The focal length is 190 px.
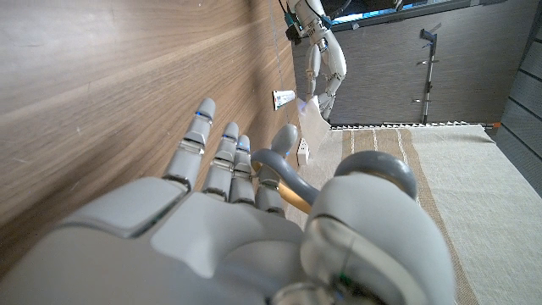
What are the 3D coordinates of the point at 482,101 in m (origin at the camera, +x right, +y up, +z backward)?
(1.681, 0.431, -1.520)

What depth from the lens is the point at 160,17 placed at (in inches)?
9.72

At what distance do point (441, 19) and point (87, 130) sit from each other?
6.939ft

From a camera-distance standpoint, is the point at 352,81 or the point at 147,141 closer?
the point at 147,141

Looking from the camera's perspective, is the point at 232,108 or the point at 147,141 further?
the point at 232,108

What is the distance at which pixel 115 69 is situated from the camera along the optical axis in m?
0.199

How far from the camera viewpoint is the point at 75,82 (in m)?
0.170

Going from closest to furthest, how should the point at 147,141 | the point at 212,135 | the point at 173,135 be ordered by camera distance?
the point at 147,141
the point at 173,135
the point at 212,135

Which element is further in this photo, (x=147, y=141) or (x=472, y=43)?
(x=472, y=43)

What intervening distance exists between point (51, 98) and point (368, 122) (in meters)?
2.099

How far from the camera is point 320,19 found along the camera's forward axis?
0.419 m

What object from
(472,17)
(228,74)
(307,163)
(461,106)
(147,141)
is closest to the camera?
(147,141)

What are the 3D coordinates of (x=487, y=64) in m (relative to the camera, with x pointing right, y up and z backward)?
(1.608, 0.657, -1.420)

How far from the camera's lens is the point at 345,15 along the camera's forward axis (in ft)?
5.323

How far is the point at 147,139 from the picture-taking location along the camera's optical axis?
0.763ft

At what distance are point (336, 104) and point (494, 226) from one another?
1.529 m

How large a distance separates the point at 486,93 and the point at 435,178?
1.397m

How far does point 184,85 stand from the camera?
28.5cm

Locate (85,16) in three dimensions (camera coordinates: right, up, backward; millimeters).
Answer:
(-176, 123, -176)

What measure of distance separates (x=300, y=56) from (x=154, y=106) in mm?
1686

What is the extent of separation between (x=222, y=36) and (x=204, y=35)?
56 millimetres

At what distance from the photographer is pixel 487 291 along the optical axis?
18.74 inches

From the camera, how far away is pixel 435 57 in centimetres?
151.4
